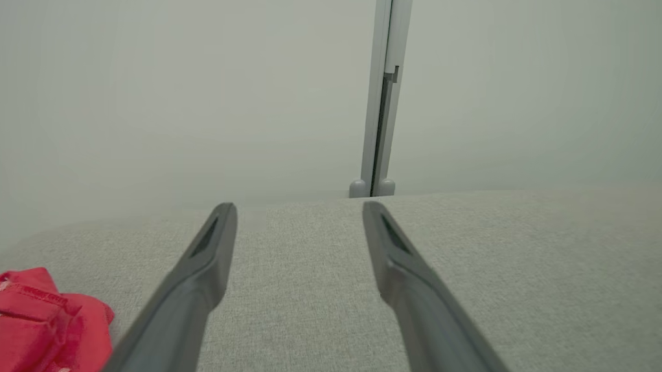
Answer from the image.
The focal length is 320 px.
Relative to the camera, pixel (89, 145) sits at a depth of 630 mm.
Measured point to point, pixel (50, 306) and pixel (381, 44) are 663 mm apart.
Compared with pixel (391, 278), pixel (552, 28) is farther from the lens by 620 mm.
From where the picture was taken, pixel (381, 44) is about 658 mm away.
Of pixel (50, 306) and pixel (560, 2), the one farther from the camera is pixel (560, 2).
